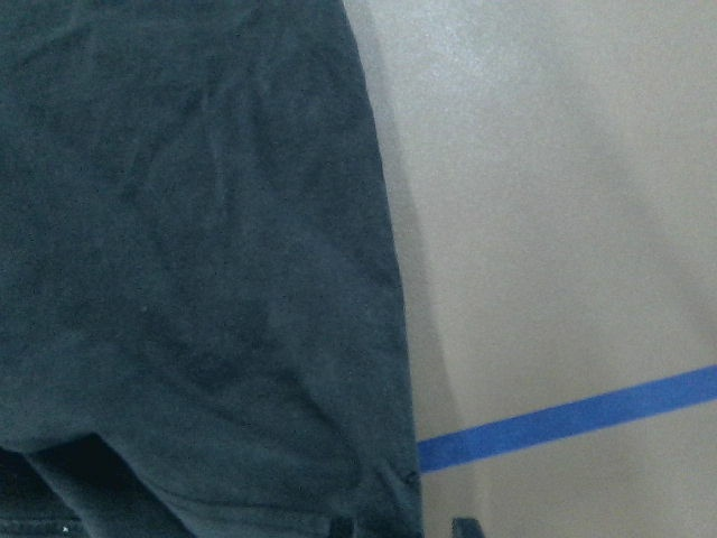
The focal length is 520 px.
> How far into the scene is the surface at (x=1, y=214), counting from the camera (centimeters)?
Roughly 19.4 centimeters.
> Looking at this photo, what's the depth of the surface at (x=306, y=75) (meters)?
That's 0.186 meters.
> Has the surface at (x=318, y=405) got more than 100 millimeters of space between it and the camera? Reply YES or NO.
YES.
